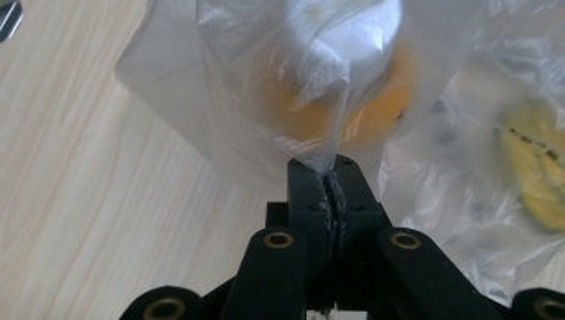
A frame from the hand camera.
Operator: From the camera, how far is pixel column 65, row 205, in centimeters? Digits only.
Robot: 25.9
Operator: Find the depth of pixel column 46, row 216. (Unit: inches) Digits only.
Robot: 10.2
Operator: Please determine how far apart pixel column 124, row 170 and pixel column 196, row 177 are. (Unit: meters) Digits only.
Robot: 0.054
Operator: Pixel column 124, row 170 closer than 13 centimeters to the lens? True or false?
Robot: false
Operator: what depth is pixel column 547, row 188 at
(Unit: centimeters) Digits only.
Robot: 21.1
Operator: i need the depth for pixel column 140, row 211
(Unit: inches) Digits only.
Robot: 10.0
